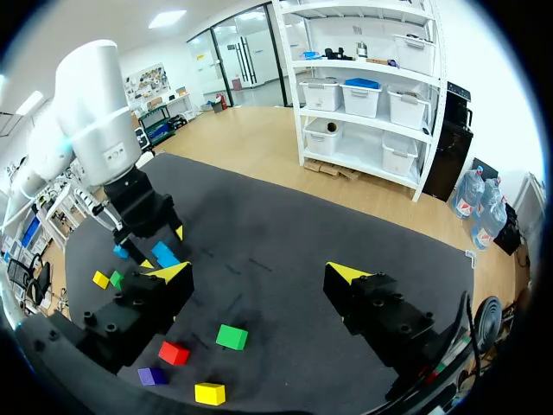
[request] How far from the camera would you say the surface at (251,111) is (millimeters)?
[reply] I'd estimate 3298 millimeters.
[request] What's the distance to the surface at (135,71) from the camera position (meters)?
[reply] 2.288 meters.
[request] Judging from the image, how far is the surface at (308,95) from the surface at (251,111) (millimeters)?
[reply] Straight line: 2413 millimeters.
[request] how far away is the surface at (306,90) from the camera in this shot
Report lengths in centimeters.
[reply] Close to 115.5 centimeters.
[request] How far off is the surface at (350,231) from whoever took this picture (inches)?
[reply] Roughly 11.6 inches.
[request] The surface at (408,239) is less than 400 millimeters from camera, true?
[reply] Yes.
